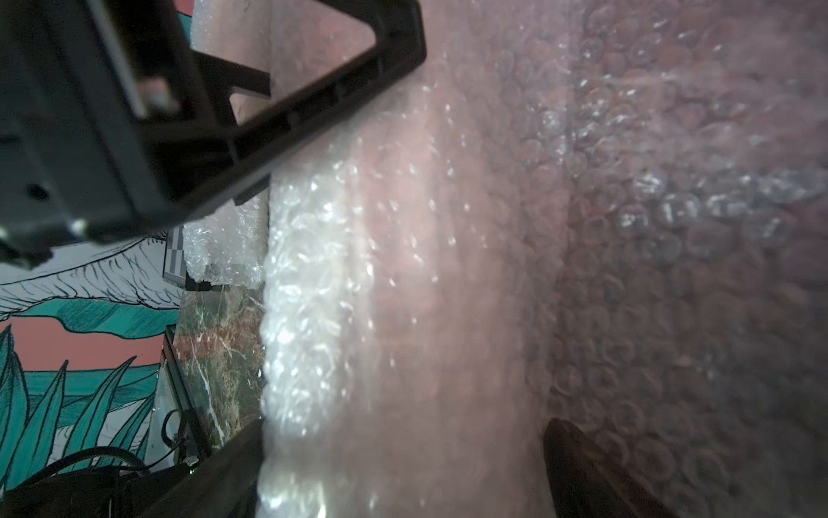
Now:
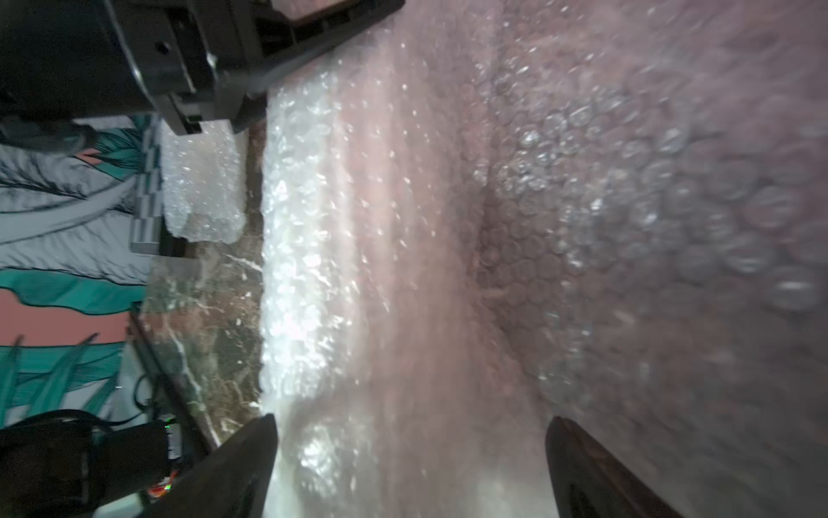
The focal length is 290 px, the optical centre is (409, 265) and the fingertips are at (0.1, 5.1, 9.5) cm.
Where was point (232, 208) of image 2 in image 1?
[251, 259]
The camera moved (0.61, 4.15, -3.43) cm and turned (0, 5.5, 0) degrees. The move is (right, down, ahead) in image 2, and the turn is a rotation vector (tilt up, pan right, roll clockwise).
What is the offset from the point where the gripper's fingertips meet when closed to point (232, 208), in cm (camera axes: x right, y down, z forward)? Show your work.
Match in image 1: (251, 259)
Lens distortion: small, but non-square pixels can throw off triangulation
Depth by eye ≈ 26.2 cm
Right of the camera ≈ -16.0 cm
Down from the camera ≈ -4.8 cm
From the fingertips = (right, down, depth) - fingertips = (-16.0, -4.8, 26.2) - (0.1, 5.1, 9.5) = (-16.1, -9.9, 16.7) cm
Would closing now pinch that exact spot? no
